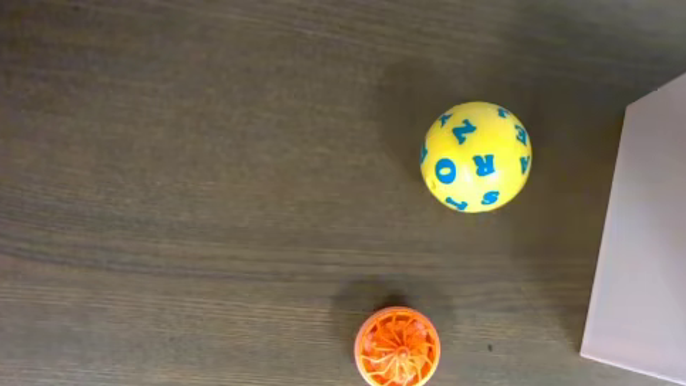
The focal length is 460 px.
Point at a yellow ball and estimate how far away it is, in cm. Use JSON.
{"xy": [475, 158], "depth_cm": 25.2}
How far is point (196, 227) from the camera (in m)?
0.288
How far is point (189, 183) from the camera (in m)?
0.289
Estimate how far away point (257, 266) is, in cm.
29.2
